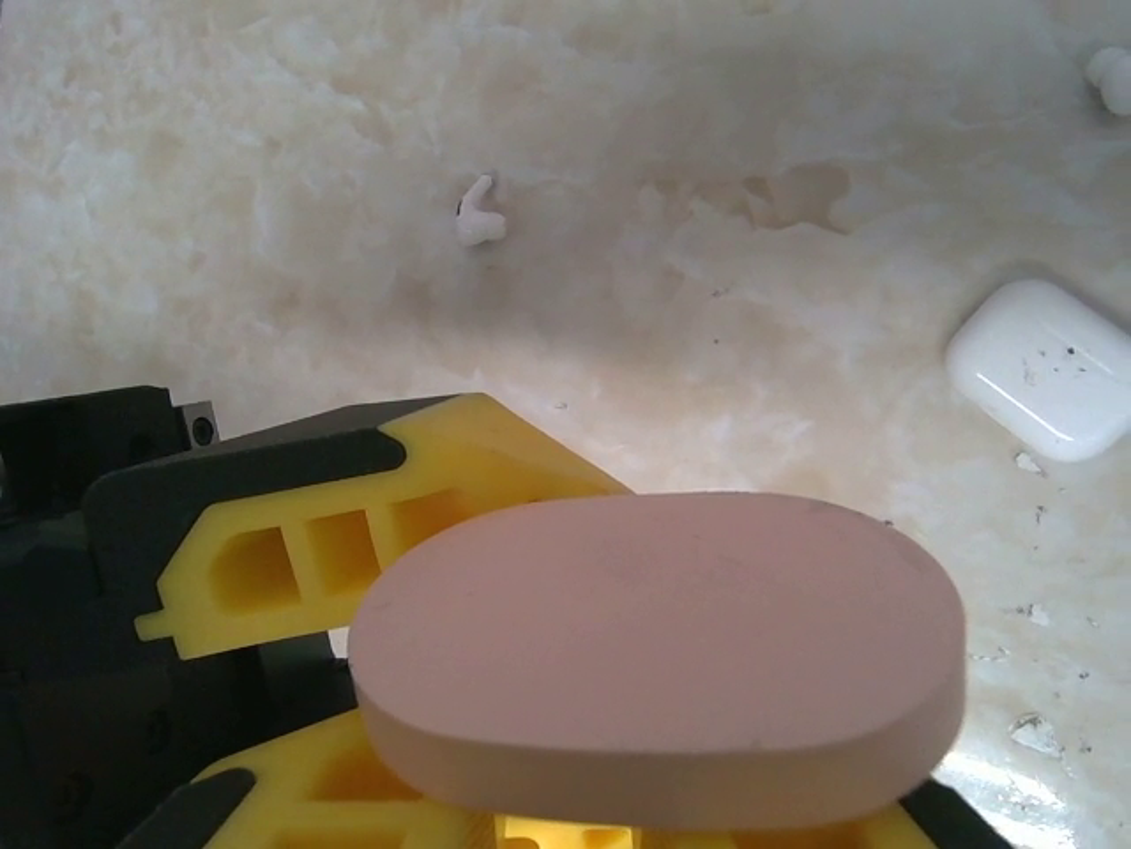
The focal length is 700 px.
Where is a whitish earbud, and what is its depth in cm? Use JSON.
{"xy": [479, 211], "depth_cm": 31.2}
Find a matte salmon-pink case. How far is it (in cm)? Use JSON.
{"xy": [663, 657], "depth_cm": 5.9}
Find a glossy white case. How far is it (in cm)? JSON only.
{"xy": [1047, 367], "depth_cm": 22.4}
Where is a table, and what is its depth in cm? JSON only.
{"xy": [265, 107], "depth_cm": 36.7}
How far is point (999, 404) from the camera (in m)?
0.23
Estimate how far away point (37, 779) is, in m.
0.09
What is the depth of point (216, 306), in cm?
38.3
